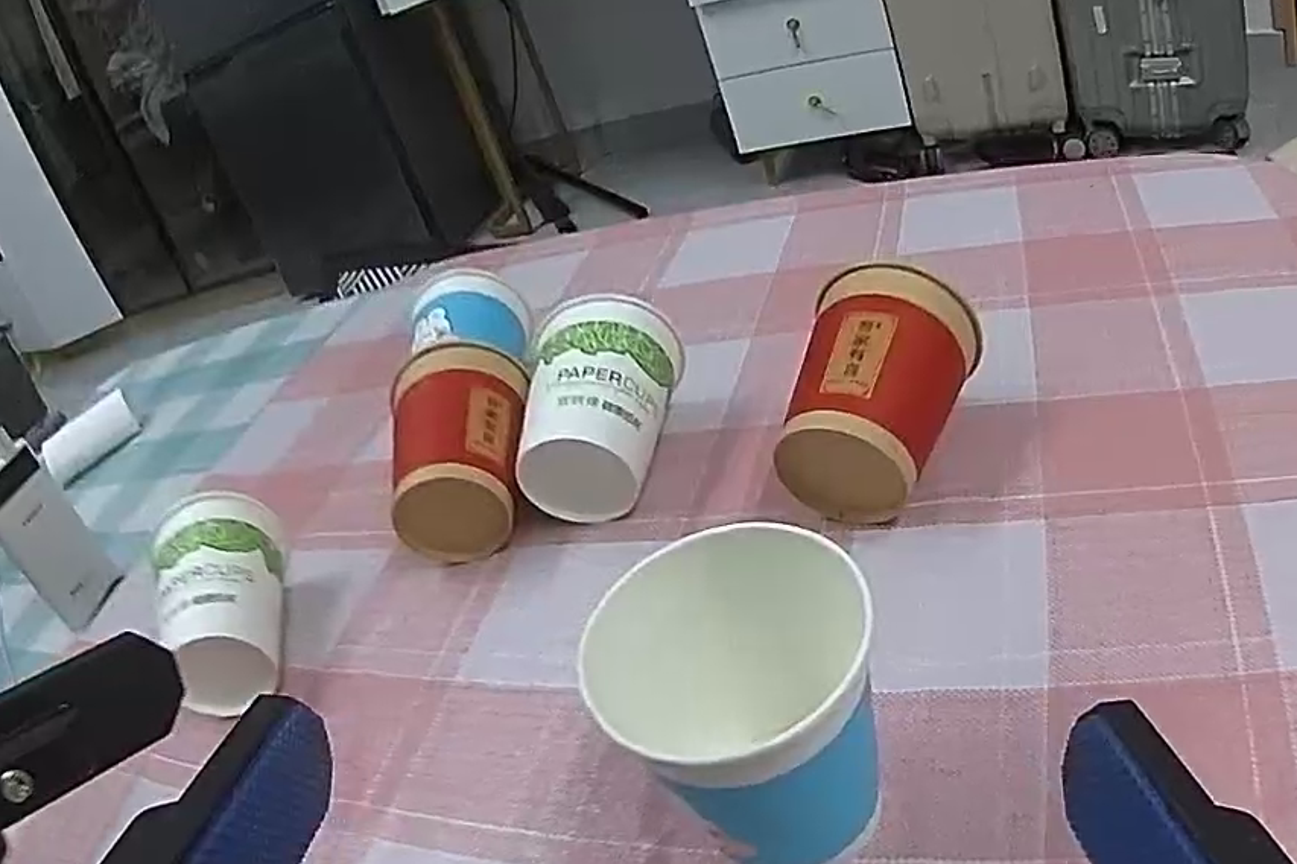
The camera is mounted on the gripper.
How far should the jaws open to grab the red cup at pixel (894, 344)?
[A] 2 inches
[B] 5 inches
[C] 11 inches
A
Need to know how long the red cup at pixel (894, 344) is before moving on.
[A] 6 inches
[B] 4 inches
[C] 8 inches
B
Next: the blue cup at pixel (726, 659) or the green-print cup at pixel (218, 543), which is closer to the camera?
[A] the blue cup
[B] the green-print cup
A
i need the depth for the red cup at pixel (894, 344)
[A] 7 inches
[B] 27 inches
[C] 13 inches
C
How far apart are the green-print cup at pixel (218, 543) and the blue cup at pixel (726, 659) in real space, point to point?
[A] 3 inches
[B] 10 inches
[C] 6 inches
B
